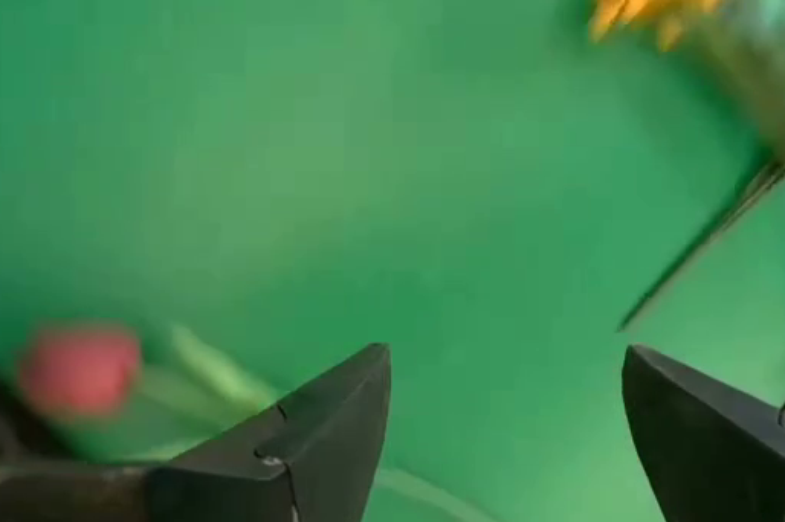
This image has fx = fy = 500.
Compute the left/right, up/down and forward/back components of the move to the dark red-pink bud at <78, 368>, in the hand frame. -> Move the gripper 17.3 cm left, 5.5 cm down and 9.3 cm forward.
